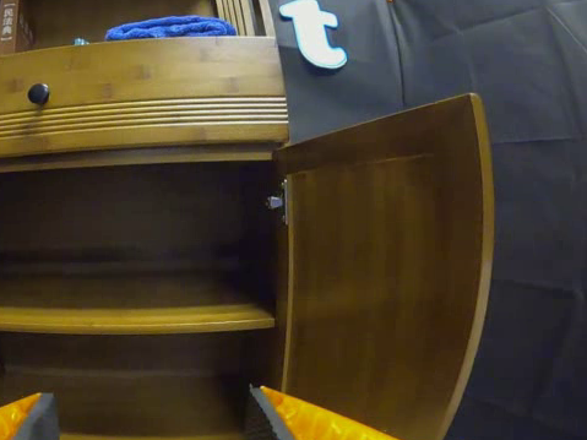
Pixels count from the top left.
- The shoe cabinet located at (x=80, y=101) — depth? (in centimetres)
- 36.9 centimetres
- Of the spot at pixel (x=216, y=80) and the spot at pixel (x=219, y=297), which lies nearer to the camera?
- The spot at pixel (x=216, y=80)
- Let me check the distance from the spot at pixel (x=318, y=266) to the shoe cabinet located at (x=80, y=101). (in centimetres)
- 32.2 centimetres
- how far away is the spot at pixel (x=174, y=227) from the camera in this shot
(in centimetres)
- 80.5 centimetres
- Can you tell me which is farther away, the spot at pixel (x=206, y=424) or the spot at pixel (x=330, y=221)?
- The spot at pixel (x=206, y=424)
- The spot at pixel (x=20, y=118) — depth? (in centimetres)
- 34.5 centimetres
- I want to know how far the spot at pixel (x=318, y=266) is from the camera. (in centimetres)
- 37.5 centimetres
